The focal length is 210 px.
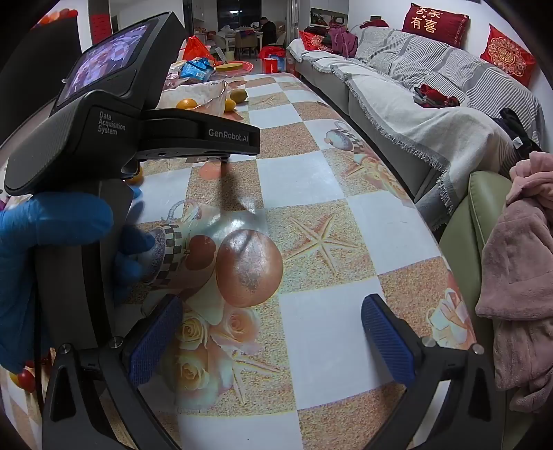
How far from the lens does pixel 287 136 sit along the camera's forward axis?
0.209 metres

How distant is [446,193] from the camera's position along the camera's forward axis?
0.470 meters

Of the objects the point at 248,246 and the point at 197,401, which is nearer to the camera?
the point at 197,401

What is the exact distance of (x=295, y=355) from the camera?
96 millimetres

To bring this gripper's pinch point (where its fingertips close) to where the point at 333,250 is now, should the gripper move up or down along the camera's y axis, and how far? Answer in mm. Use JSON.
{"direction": "up", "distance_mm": 28}

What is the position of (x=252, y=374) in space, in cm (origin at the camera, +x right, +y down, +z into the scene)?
(-0.9, 6.9, 9.1)

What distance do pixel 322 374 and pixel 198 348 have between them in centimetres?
6.6

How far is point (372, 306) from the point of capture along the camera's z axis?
0.303ft

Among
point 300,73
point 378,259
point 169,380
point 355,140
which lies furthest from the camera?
point 300,73

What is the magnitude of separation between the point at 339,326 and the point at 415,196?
2.861 ft

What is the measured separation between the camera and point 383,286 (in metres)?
0.111

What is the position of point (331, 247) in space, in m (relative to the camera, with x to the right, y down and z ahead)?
(0.038, 0.007, 0.130)

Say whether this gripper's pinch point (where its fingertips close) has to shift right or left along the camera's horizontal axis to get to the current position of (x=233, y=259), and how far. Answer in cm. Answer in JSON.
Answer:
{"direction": "left", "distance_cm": 2.4}

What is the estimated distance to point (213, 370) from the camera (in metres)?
0.091

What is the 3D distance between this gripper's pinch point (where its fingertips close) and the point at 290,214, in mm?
56

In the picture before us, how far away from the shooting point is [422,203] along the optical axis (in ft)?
1.919

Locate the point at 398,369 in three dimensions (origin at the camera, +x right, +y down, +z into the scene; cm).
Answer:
(5.0, 5.2, 6.0)

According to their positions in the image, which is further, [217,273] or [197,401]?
[217,273]

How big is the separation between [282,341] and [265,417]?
0.141 feet

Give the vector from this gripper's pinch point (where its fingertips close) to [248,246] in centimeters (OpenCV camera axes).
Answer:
(-1.5, -3.0, 0.5)

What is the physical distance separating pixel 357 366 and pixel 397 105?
1.001 meters

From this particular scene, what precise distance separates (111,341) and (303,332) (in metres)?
0.092

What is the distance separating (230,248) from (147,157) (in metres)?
0.075

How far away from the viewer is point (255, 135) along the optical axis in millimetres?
131

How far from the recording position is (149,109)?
0.074m

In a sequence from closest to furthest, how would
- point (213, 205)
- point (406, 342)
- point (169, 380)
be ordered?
point (406, 342)
point (169, 380)
point (213, 205)

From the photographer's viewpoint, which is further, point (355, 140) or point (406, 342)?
point (355, 140)
